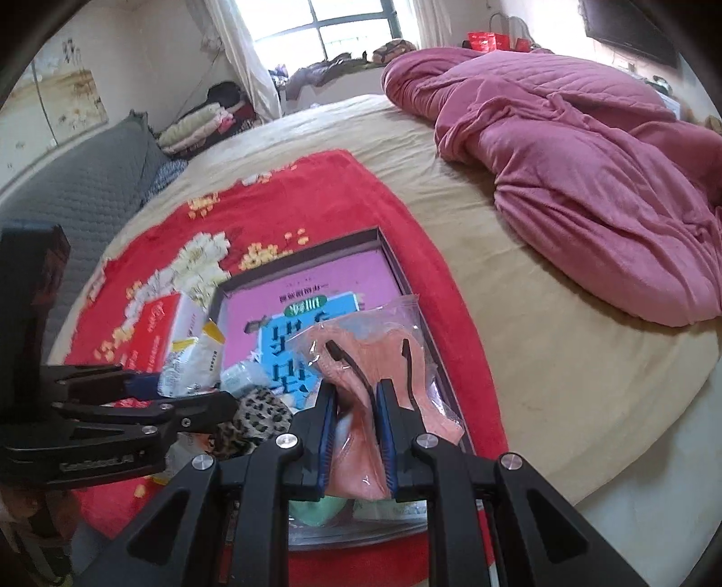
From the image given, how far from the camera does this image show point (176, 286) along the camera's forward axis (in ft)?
1.374

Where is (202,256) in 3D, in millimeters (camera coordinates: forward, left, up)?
(452, 292, 110)

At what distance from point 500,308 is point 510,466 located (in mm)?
224

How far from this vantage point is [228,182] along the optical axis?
2.380 ft

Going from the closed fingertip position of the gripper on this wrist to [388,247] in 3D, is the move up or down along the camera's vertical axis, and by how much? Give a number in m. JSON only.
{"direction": "up", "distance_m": 0.111}

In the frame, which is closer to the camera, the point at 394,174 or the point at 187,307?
the point at 187,307

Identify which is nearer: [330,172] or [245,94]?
[330,172]

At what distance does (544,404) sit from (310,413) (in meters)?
0.203

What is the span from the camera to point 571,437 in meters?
0.164

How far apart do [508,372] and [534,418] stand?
0.159ft

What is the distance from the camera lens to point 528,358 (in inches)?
8.49

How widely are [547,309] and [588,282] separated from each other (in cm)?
6.5

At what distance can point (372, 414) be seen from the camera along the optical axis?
106mm

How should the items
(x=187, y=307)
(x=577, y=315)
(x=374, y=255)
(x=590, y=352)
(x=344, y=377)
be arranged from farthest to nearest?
(x=374, y=255) → (x=187, y=307) → (x=577, y=315) → (x=590, y=352) → (x=344, y=377)

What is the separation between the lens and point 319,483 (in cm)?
6.4

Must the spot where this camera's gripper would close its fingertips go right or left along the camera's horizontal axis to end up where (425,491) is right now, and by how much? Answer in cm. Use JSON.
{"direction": "right", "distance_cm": 1.7}

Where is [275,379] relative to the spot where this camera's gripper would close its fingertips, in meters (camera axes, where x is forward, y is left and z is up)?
(0.127, 0.081, -0.026)

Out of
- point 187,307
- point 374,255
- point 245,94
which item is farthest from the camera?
point 245,94

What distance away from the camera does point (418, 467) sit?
68 millimetres

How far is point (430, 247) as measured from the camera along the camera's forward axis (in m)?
0.313

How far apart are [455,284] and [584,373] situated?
0.524ft

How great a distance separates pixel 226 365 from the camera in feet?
0.929

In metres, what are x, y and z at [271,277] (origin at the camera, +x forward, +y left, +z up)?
(0.342, 0.111, 0.048)

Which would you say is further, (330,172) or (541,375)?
(330,172)

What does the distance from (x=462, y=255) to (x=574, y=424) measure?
224 millimetres

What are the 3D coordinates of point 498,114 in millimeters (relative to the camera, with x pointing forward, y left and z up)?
(297, -213, 304)

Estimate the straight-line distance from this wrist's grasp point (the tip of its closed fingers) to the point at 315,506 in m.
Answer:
0.089
